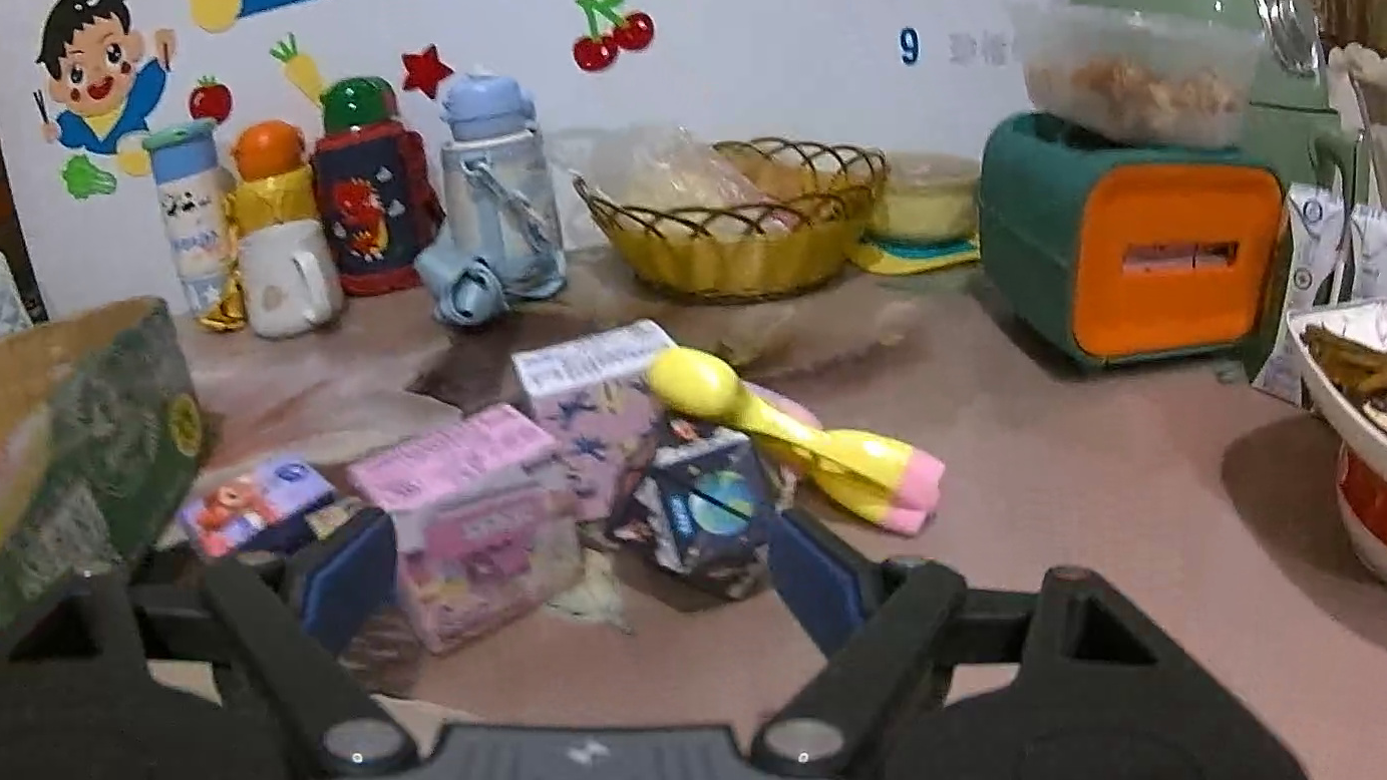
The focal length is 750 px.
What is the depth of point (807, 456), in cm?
30.2
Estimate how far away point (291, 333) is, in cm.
60.3
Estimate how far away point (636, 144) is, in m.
0.53
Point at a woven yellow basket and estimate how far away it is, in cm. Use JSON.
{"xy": [782, 247], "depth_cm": 50.9}
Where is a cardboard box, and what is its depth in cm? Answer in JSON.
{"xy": [80, 414], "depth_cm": 29.3}
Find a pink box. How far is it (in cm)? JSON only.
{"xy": [487, 541], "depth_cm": 26.4}
